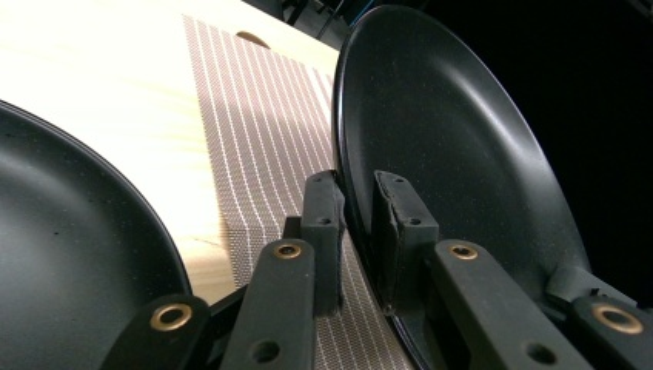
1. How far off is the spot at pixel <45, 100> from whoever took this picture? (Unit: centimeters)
18.7
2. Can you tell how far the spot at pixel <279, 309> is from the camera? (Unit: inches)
2.2
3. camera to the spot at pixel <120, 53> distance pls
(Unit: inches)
9.4
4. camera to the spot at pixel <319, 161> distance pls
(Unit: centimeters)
32.6
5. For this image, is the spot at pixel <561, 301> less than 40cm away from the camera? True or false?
true
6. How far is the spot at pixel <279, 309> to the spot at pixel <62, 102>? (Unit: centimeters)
21.2
